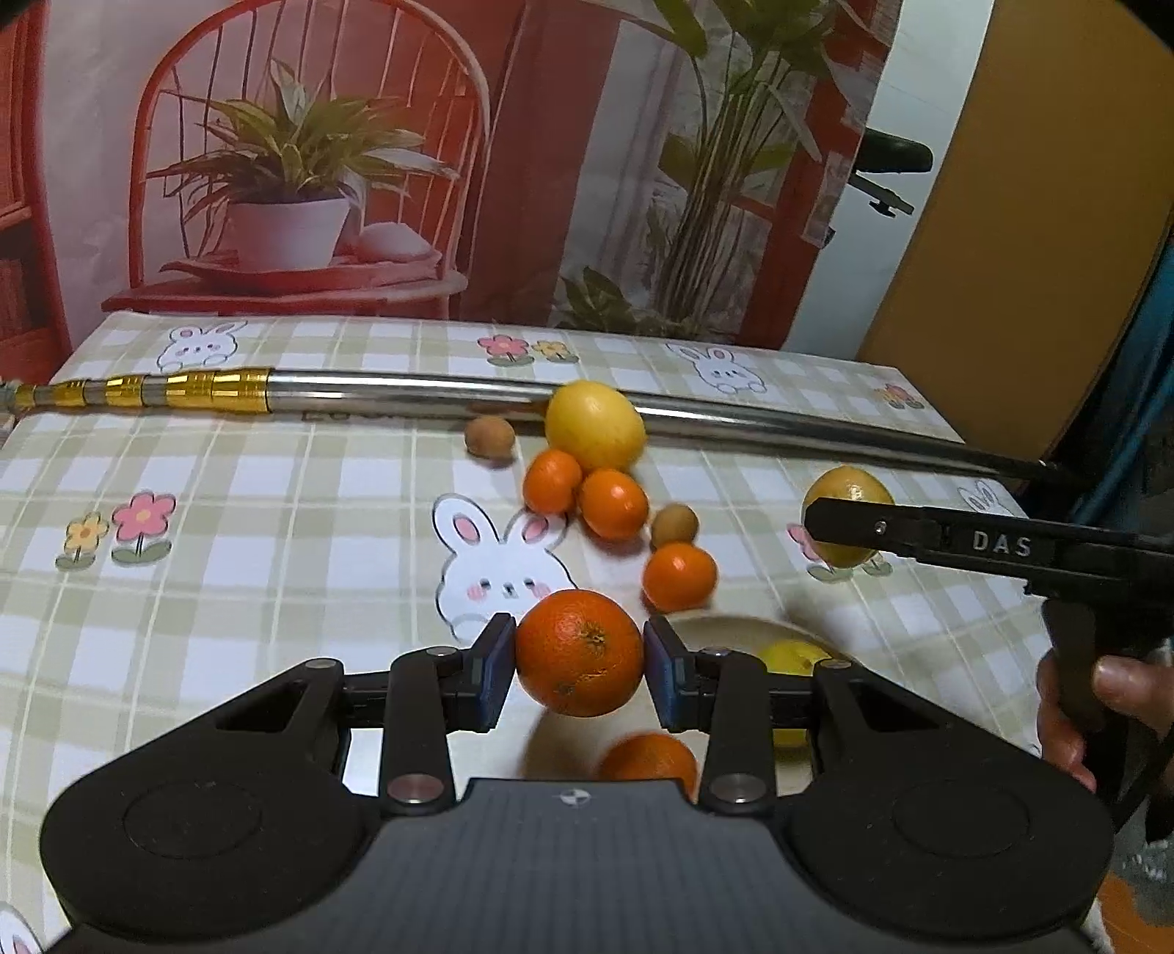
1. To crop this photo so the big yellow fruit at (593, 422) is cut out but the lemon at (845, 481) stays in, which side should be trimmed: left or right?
left
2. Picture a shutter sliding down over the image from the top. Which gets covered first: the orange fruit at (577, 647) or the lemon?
the lemon
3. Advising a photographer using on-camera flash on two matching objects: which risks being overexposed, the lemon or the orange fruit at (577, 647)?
the orange fruit
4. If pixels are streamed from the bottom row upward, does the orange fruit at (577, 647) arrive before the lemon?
yes
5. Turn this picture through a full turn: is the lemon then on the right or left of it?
right
